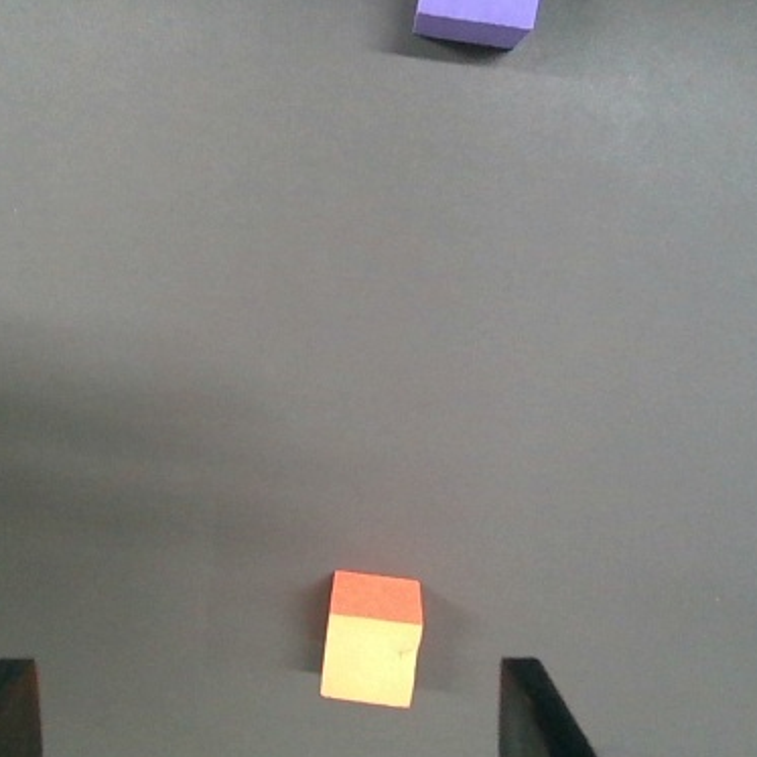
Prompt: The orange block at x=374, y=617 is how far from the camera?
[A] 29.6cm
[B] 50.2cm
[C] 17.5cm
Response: [B] 50.2cm

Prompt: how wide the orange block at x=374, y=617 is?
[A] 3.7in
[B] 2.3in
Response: [B] 2.3in

